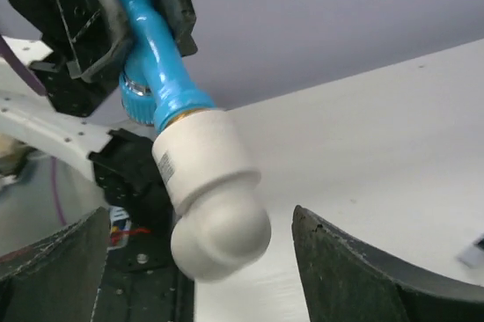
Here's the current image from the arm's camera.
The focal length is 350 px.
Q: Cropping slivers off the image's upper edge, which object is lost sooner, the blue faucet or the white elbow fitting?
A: the blue faucet
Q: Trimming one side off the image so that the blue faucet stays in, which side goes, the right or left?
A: right
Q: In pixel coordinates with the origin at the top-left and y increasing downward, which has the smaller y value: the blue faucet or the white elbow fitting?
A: the blue faucet
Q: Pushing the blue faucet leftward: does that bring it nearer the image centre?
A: no
